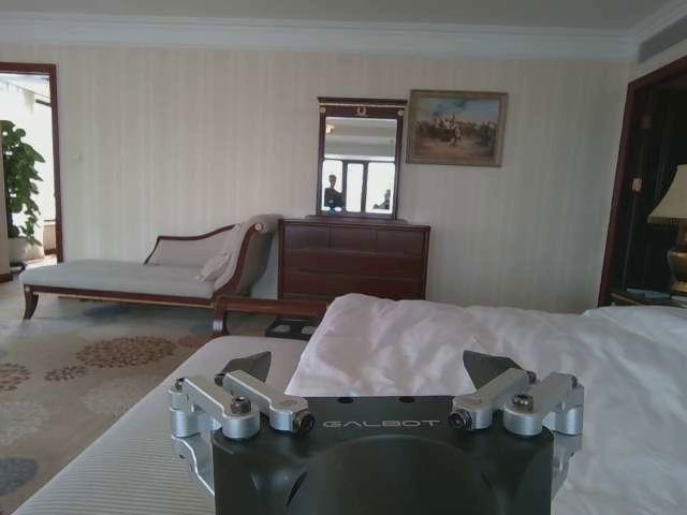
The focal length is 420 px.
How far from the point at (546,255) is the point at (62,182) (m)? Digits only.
4.28
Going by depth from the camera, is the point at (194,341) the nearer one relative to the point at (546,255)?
yes
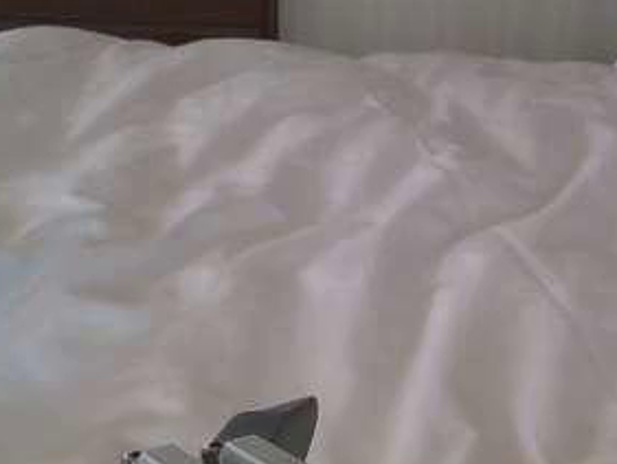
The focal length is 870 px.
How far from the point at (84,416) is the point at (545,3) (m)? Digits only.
3.40
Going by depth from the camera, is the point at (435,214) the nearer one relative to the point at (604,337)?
no
